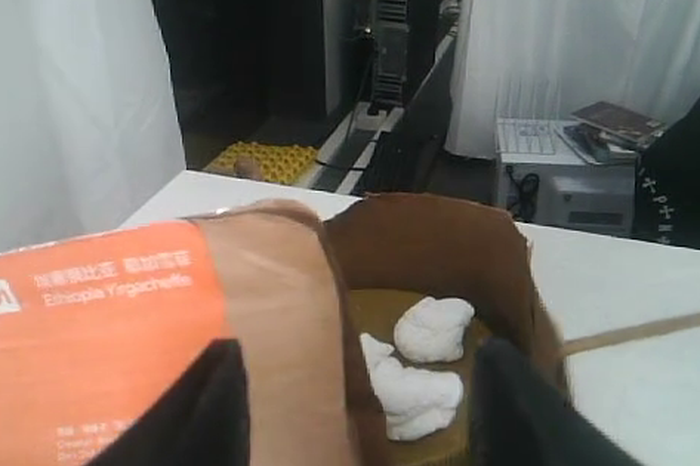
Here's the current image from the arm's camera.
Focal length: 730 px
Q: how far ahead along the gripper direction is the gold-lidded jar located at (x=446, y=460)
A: Still 7.0 centimeters.
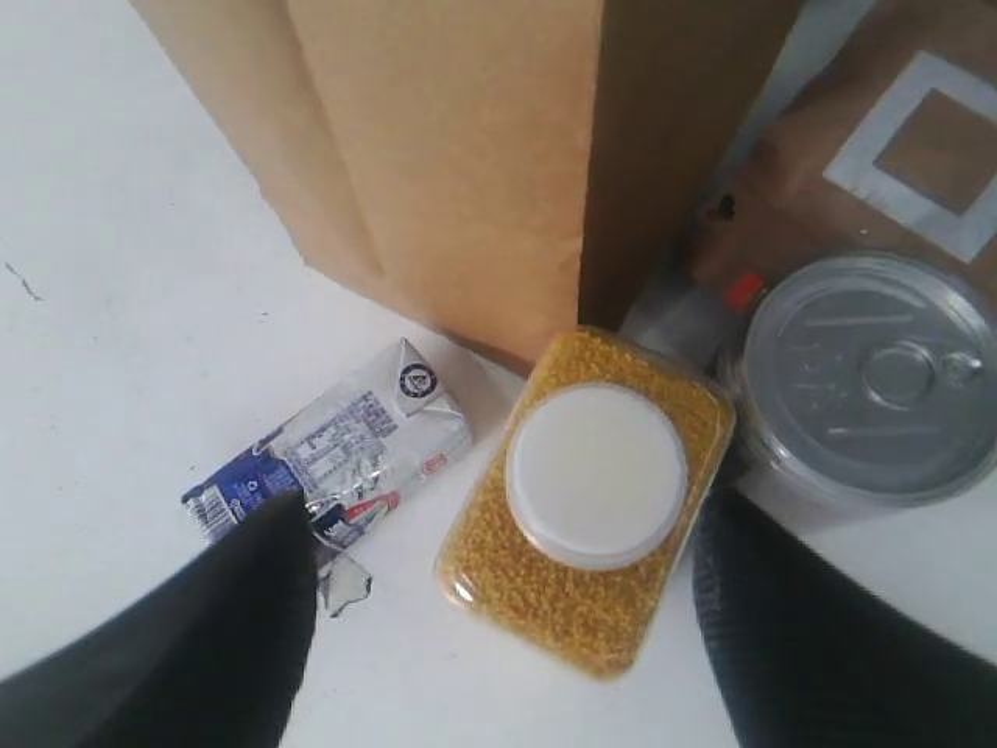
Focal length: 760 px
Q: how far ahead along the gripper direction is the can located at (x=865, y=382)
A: Still 9.8 centimeters.
